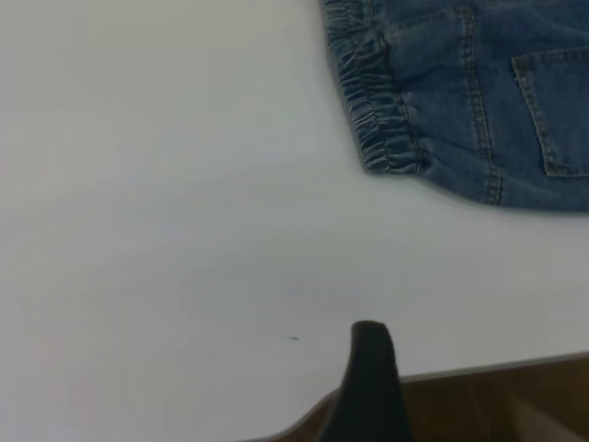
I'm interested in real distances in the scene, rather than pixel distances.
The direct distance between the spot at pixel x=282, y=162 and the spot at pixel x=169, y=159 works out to 9.0 centimetres.
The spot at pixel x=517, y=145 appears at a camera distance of 44.2 centimetres.
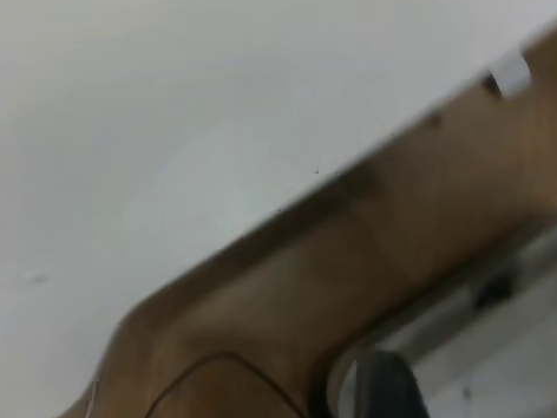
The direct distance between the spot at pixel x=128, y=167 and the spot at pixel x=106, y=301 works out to 6.5 centimetres.
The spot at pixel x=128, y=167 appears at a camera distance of 34.7 centimetres.
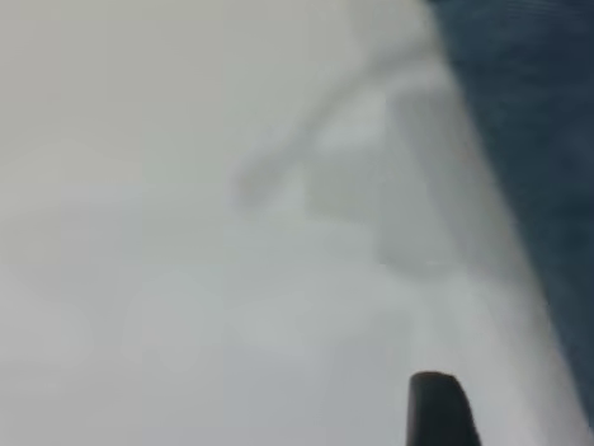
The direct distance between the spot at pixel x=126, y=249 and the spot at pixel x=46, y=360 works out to 4.8 centimetres.
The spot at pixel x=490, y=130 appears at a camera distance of 21.5 centimetres.
